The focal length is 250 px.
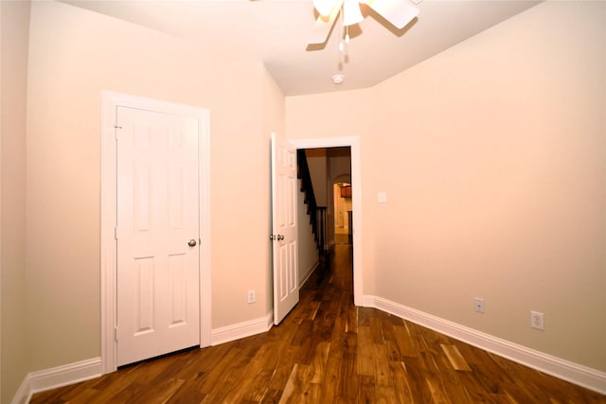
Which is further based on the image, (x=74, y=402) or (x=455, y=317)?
(x=455, y=317)

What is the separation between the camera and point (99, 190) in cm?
190

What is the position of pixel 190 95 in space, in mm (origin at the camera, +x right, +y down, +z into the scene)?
(-1028, -980, 2285)

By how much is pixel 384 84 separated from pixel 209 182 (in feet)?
7.74

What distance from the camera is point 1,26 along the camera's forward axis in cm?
141

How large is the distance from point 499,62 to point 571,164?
100 centimetres

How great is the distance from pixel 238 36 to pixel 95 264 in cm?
221

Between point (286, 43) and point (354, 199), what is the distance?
75.3 inches

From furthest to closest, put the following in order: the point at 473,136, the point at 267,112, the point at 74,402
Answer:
the point at 267,112 > the point at 473,136 > the point at 74,402

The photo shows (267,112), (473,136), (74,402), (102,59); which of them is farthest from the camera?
(267,112)

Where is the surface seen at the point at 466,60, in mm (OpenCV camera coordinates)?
(1516, -1318, 2314)

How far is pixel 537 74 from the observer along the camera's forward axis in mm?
1909

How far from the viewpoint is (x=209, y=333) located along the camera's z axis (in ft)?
7.50

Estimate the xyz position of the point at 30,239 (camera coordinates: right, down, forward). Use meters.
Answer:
(-1.85, 0.26, 1.70)

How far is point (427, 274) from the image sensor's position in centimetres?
263

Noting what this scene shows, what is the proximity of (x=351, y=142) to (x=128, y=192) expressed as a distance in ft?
8.11

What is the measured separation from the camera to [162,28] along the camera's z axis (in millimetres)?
2119

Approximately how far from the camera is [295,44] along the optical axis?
2.35 meters

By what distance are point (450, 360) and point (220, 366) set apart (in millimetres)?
1834

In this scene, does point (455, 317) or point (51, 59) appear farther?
point (455, 317)

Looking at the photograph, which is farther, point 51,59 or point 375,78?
point 375,78

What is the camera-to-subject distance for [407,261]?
9.27 ft

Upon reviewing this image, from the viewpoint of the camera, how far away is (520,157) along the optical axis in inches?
78.7
